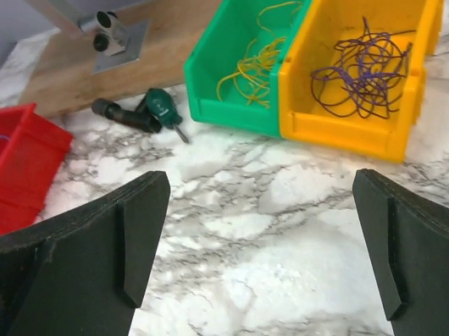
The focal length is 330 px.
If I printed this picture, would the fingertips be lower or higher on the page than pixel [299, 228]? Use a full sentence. The fingertips are higher in the picture.
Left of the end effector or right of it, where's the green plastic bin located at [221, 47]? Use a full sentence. The green plastic bin located at [221, 47] is positioned to the gripper's left.
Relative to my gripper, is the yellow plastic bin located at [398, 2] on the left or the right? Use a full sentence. With respect to the fingers, the yellow plastic bin located at [398, 2] is located on the right.
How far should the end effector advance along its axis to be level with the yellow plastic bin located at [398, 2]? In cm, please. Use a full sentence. Moving straight along its axis, the tool tip reaches the level of the yellow plastic bin located at [398, 2] after 24.3 centimetres.
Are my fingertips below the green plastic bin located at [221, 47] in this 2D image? Yes.
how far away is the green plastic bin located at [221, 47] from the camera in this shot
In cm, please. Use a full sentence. The green plastic bin located at [221, 47] sits 40.4 centimetres from the camera.
